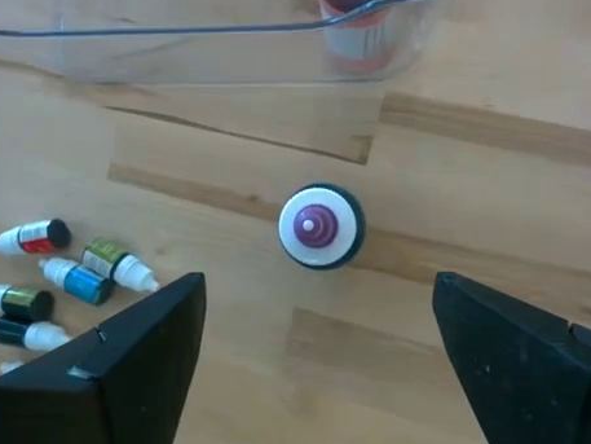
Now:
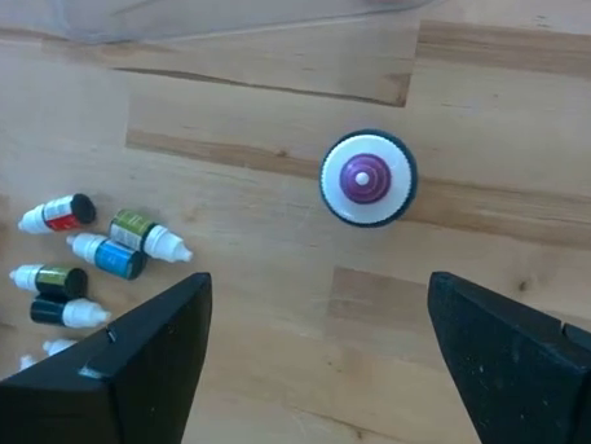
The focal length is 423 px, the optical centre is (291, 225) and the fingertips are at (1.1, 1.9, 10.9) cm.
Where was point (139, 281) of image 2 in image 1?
[105, 307]
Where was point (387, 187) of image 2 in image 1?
[334, 235]
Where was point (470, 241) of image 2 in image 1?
[419, 292]
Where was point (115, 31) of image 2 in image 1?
[110, 74]
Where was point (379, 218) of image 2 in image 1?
[326, 261]
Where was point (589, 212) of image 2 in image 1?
[524, 272]
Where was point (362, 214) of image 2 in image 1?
[312, 257]
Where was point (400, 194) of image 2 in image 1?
[346, 242]
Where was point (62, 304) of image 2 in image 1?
[26, 326]
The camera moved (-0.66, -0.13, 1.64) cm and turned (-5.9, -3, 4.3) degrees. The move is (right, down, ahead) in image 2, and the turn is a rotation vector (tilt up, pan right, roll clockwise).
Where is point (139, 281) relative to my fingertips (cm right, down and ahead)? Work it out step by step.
In image 1: (105, 307)
Lens distortion: small
Corrected for the turn = (105, 307) rotated by (5.9, 3, -4.3) degrees = (138, 274)
Shift in y = 274 − 281 = -7 px, too small to triangulate
Depth ≈ 25.8 cm
Right of the camera = (x − centre x) × depth / focal length = (139 − 291) × 25.8 / 423 = -9.3 cm
Down from the camera = (y − centre y) × depth / focal length = (281 − 225) × 25.8 / 423 = 3.4 cm
Offset = (right, down, depth) − fingertips = (-9.3, 3.4, 25.8) − (1.1, 1.9, 10.9) = (-10.4, 1.5, 14.9) cm
Is that point where the fingertips would close? no
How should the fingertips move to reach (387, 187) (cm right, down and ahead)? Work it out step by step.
In image 1: (334, 235)
Lens distortion: small
Corrected for the turn = (334, 235) rotated by (5.9, 3, -4.3) degrees = (356, 187)
Shift in x = 356 − 387 = -31 px
Pixels from centre = 356 − 291 = 65 px
Depth = (focal length × move right − pixels from centre × move ahead) / shift = (423 × (-0.66) − 65 × 1.64) / (-31) = (-279.18 − 106.6) / (-31) = -385.78 / (-31) = 12.4 cm
Right of the camera = (x − centre x) × depth / focal length = (387 − 291) × 12.4 / 423 = 2.8 cm
Down from the camera = (y − centre y) × depth / focal length = (187 − 225) × 12.4 / 423 = -1.1 cm
Offset = (right, down, depth) − fingertips = (2.8, -1.1, 12.4) − (1.1, 1.9, 10.9) = (1.7, -3.0, 1.5) cm
Is that point where the fingertips would close? no
